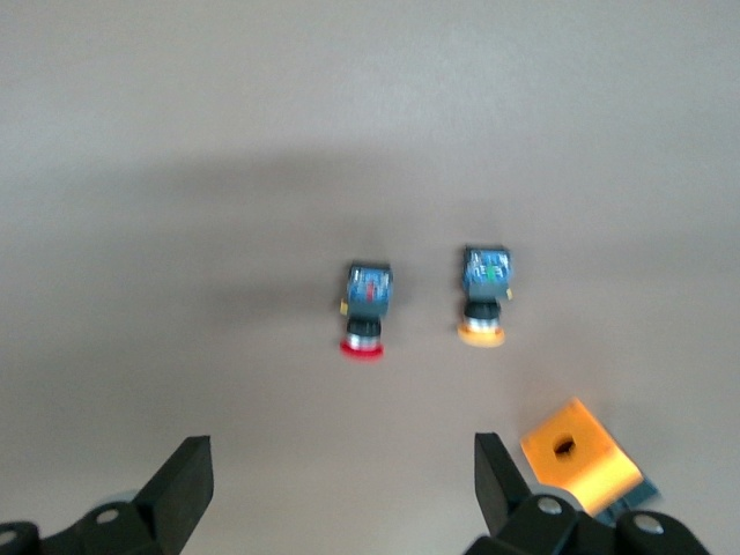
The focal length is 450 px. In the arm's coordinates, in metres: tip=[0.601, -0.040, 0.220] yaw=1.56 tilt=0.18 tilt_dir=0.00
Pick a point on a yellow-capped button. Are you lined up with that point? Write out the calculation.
Yellow-capped button: at (482, 295)
Spot straight below the gripper: (355, 281)
Gap right in the image ≈ 0.100 m
Gap up in the image ≈ -0.013 m
Image right, in the arm's axes = (cos(yaw), sin(yaw)) = (cos(1.56), sin(1.56)) = (0.011, 1.000)
Image up, in the arm's axes = (-sin(yaw), cos(yaw)) = (-1.000, 0.011)
Move = gap right × image right + gap up × image up = 0.100 × (0.011, 1.000) + (-0.013) × (-1.000, 0.011) = (0.014, 0.100) m
Goal = tip + move = (0.601, -0.040) + (0.014, 0.100) = (0.615, 0.060) m
Distance to move = √(0.014² + 0.100²) = 0.101 m
Lined up (within 0.02 m)? 0.101 ≥ 0.02, so no
